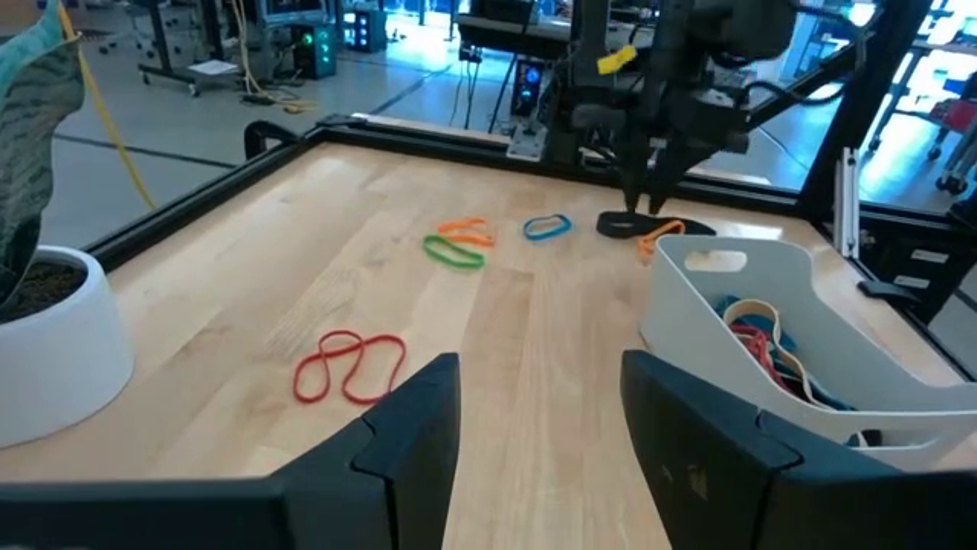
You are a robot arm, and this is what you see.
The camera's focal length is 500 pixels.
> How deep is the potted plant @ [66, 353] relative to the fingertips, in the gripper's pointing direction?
13.5 cm
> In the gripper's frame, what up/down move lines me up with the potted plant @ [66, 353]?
7.1 cm down
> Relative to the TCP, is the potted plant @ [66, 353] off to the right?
no
